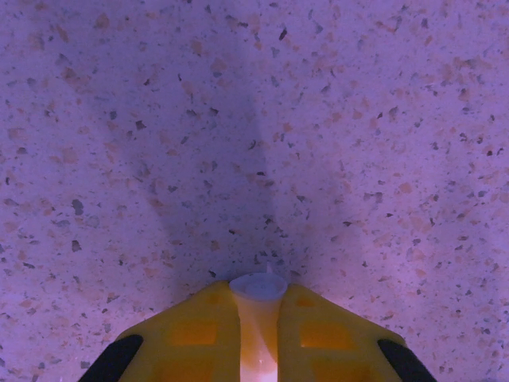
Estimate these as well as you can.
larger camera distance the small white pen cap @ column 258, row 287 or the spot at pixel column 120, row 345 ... the small white pen cap @ column 258, row 287
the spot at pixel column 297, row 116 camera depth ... 8.7 centimetres
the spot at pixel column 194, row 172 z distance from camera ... 8.8 centimetres
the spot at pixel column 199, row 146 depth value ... 8.7 centimetres
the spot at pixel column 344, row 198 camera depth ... 9.2 centimetres
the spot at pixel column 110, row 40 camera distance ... 8.0 centimetres
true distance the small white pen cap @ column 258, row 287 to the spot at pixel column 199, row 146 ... 4.3 centimetres
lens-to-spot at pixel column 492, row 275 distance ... 10.0 centimetres
